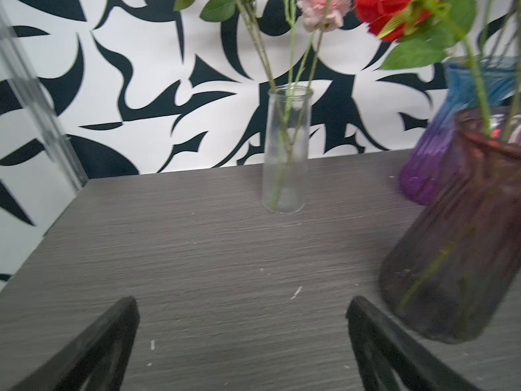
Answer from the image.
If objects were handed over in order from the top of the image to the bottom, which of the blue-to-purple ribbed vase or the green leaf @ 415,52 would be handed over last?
The blue-to-purple ribbed vase
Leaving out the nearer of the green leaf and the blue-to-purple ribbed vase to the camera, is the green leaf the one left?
No
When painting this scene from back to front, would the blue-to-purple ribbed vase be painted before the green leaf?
Yes
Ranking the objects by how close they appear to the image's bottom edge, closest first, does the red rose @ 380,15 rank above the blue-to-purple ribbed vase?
No
